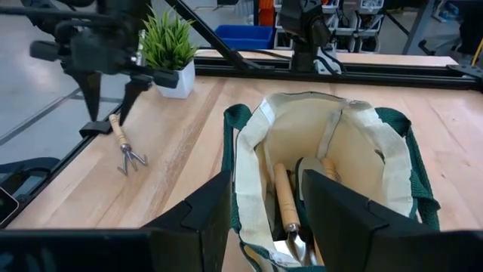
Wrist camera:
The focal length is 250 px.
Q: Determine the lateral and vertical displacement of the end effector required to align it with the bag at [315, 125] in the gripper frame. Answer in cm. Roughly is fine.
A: 7 to the right and 3 down
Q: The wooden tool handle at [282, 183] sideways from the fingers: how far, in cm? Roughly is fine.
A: 4 to the right
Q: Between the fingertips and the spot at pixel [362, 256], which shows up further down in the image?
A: the spot at pixel [362, 256]
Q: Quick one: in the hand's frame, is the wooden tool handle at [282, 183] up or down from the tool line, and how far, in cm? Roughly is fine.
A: 10 down
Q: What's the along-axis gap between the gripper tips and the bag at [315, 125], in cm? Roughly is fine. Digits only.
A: 17
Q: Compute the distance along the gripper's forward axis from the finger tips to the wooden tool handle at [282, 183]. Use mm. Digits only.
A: 155
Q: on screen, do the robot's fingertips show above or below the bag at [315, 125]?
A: below
